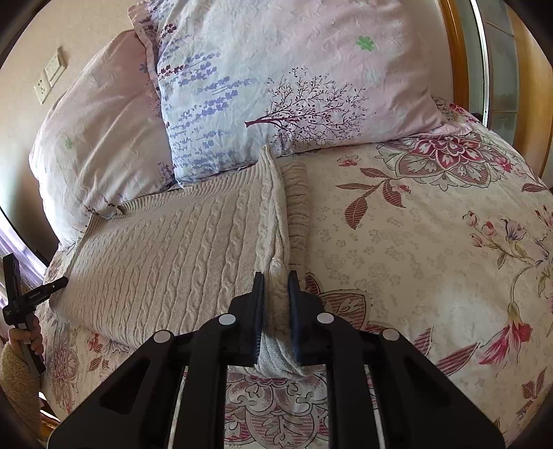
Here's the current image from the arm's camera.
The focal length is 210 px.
which one closer to camera, point <289, 378> or point <132, 343>? Answer: point <289, 378>
depth from camera for point <139, 261>
Use centimeters. Answer: 18.4
Point <418, 306> and point <200, 323>: distance in centimeters? Answer: 14.1
